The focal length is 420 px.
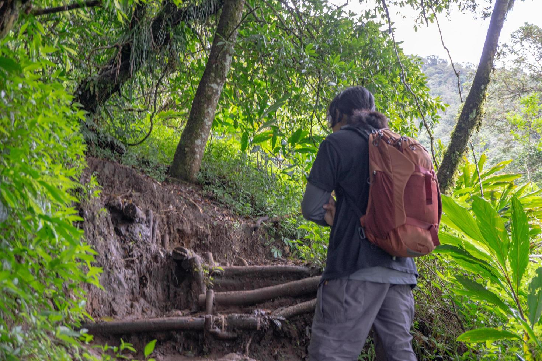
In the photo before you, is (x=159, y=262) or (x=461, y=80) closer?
(x=159, y=262)

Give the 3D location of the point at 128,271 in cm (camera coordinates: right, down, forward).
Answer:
(-141, 90, 419)

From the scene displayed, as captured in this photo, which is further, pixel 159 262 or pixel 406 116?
pixel 406 116

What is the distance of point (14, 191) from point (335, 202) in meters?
1.73

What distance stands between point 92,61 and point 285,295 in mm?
4488

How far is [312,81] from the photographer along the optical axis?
582cm

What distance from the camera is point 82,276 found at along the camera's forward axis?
5.88ft

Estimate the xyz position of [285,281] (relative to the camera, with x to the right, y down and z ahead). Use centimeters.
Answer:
(17, 113, 468)

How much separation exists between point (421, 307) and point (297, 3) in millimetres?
4561

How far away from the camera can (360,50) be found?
6004 mm

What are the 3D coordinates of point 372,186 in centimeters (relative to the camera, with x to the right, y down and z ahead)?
(58, 3, 240)

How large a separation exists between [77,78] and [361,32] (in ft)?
13.4

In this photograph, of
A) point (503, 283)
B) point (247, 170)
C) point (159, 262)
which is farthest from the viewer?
point (247, 170)

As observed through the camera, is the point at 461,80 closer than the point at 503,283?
No

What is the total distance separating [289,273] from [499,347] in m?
2.17

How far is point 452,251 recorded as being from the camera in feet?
10.8

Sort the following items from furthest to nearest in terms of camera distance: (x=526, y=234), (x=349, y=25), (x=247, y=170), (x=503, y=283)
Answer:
1. (x=247, y=170)
2. (x=349, y=25)
3. (x=503, y=283)
4. (x=526, y=234)

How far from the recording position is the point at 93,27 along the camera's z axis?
5.93 metres

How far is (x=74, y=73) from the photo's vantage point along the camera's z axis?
616 centimetres

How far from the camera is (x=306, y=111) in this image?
599cm

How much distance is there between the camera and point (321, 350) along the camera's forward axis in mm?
2316

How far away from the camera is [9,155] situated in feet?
5.71

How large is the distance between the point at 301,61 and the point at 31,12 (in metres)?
3.79
